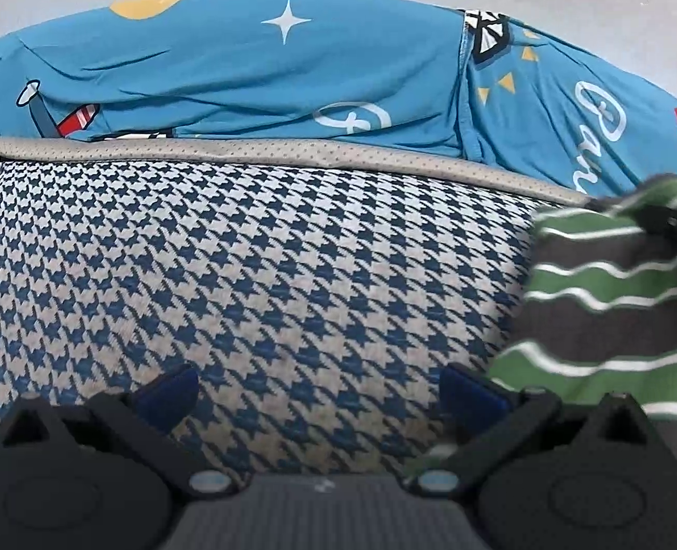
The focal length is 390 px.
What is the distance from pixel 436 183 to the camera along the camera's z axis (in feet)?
1.196

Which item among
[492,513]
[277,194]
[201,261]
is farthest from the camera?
[277,194]

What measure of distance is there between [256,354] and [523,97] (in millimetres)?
359

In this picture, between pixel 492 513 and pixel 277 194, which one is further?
pixel 277 194

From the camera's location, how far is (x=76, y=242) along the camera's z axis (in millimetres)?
258

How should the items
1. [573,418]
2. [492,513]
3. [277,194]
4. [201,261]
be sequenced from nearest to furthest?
[492,513], [573,418], [201,261], [277,194]

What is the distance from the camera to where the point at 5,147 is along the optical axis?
1.109 feet

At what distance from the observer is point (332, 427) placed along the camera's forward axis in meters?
0.182

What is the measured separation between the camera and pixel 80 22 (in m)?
0.323

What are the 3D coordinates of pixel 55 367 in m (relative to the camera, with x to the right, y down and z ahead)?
(-0.166, 0.054, 0.179)

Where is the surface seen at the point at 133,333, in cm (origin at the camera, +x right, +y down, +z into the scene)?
(-12.0, 3.4, 20.4)

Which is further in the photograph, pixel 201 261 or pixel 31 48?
pixel 31 48

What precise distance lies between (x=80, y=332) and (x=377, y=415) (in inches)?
7.18

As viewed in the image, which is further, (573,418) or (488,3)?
(488,3)

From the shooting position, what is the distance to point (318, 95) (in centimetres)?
35.6

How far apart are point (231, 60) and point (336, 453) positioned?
0.365 meters

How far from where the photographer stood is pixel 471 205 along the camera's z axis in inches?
13.18

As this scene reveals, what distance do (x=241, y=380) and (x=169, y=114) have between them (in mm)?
316

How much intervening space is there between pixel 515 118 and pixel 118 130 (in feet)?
1.426

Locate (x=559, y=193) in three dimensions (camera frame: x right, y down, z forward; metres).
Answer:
(0.239, -0.088, 0.365)

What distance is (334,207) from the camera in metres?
0.311

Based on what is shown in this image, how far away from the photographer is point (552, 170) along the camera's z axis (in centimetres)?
37.5

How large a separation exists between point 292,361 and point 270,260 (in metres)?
0.082
